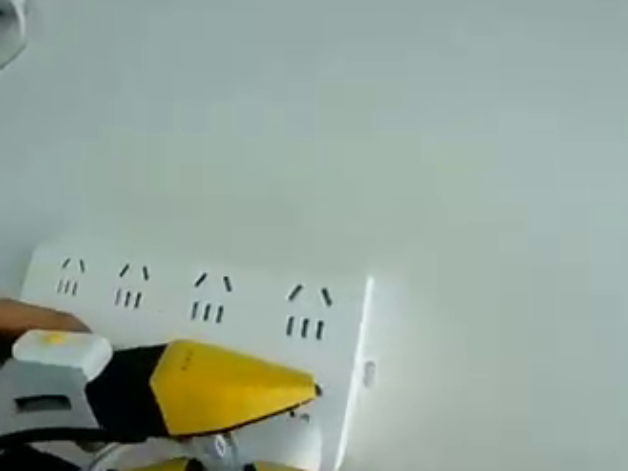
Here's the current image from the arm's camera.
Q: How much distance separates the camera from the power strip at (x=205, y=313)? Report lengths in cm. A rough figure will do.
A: 17 cm.
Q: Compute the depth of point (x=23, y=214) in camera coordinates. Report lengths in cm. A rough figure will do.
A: 24 cm.
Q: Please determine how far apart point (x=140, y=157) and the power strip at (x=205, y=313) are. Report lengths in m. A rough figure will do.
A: 0.11 m.
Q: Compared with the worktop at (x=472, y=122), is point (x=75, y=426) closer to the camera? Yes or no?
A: Yes.
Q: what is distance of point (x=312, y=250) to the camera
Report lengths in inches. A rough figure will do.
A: 8 in.
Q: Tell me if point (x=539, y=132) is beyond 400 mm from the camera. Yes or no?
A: No.
